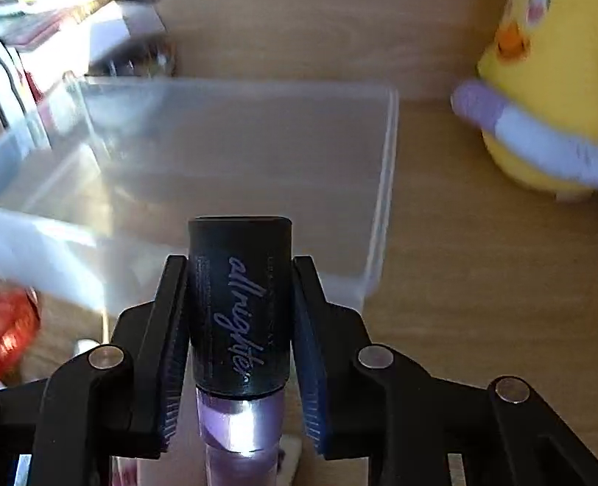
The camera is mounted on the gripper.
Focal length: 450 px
Give the depth of the surface at (61, 188) relative to the camera. -> 32.3 centimetres
Report the depth value at the surface at (65, 242). -> 20.0 centimetres
How much further from the camera does the surface at (134, 219) appear to be than the surface at (47, 305)? -> 5.5 centimetres
Depth reading at the surface at (133, 132)? -> 34.2 centimetres
Which one is farther, camera-wise: the surface at (487, 282) or the surface at (236, 275)? -> the surface at (487, 282)
Please give distance of the surface at (65, 242) from the surface at (487, 282). -> 23.1 centimetres
